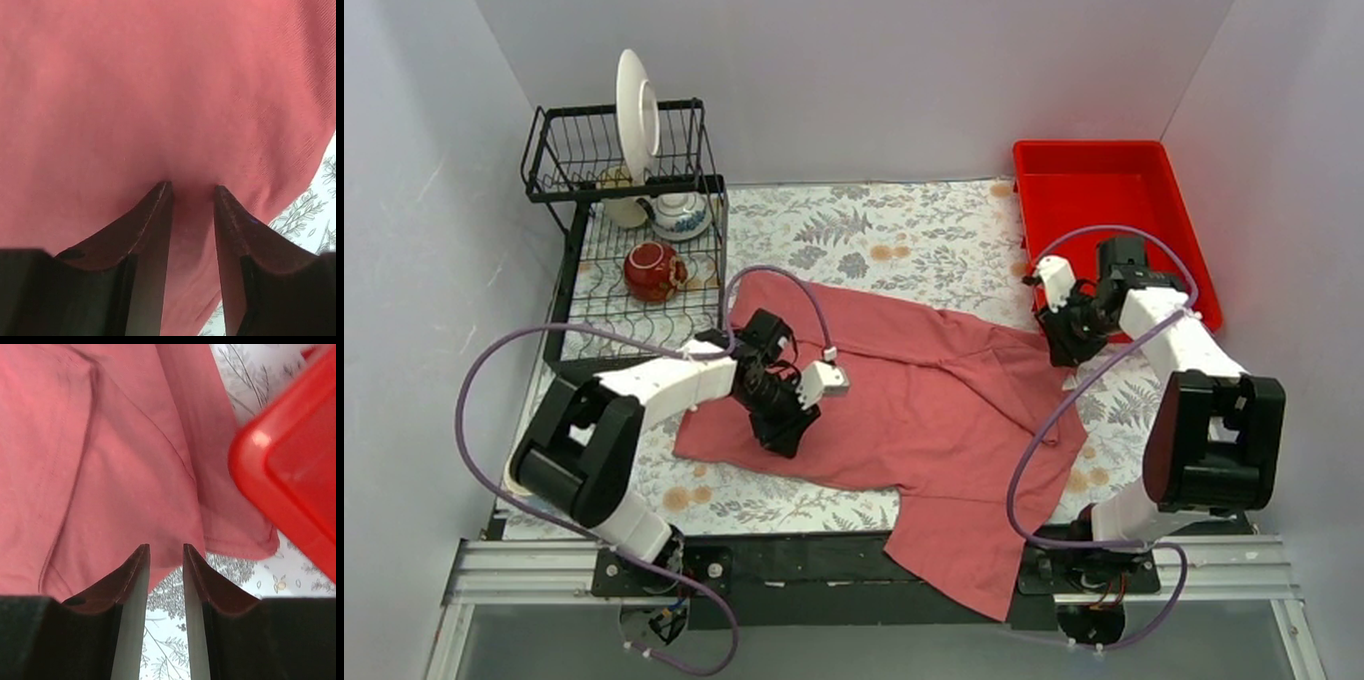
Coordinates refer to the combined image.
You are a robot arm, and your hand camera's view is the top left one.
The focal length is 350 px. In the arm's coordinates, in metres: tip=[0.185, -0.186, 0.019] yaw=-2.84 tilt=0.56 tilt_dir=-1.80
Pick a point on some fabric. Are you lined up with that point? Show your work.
Fabric: at (140, 50)
Going straight down, the gripper lands at: (188, 186)
Offset right in the image ≈ -0.018 m
Offset up in the image ≈ 0.059 m
Image right, in the arm's axes = (cos(yaw), sin(yaw)) = (cos(-2.84), sin(-2.84)) = (-0.955, -0.297)
Image up, in the arm's axes = (-sin(yaw), cos(yaw)) = (0.297, -0.955)
Move = offset right × image right + offset up × image up = -0.018 × (-0.955, -0.297) + 0.059 × (0.297, -0.955) = (0.035, -0.051) m
New position = tip + move = (0.185, -0.186) + (0.035, -0.051) = (0.220, -0.237) m
Distance to move = √(0.035² + (-0.051)²) = 0.062 m
Lined up (within 0.02 m)? 0.062 ≥ 0.02, so no
